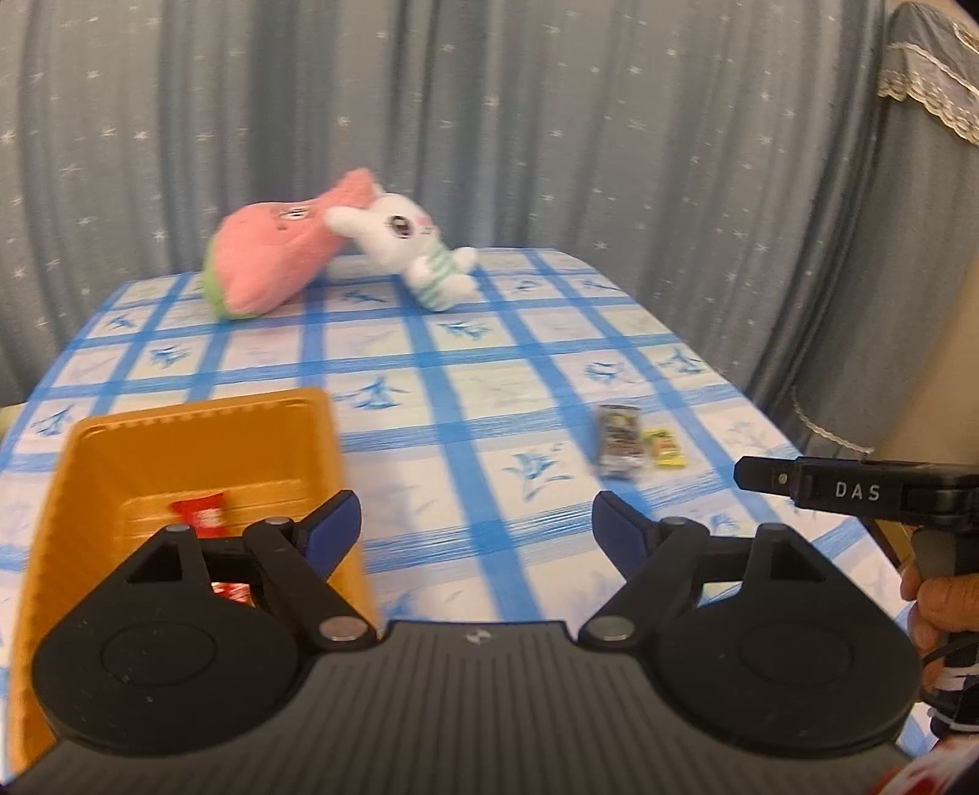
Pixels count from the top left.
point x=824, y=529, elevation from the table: 0.000 m
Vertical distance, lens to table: 0.264 m
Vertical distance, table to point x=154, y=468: 0.027 m
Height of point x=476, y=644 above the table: 0.200 m
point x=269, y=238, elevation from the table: 0.102 m
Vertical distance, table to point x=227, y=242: 0.101 m
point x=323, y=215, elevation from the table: 0.121 m
